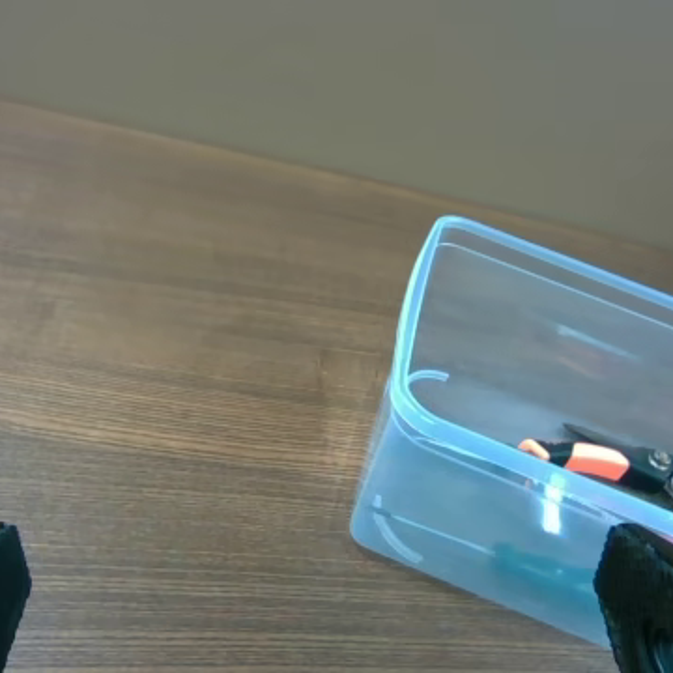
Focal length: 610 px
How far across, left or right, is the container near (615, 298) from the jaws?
17.5 cm right

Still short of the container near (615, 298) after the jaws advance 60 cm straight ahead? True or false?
False

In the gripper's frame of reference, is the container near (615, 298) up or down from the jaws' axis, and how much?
6.3 cm down

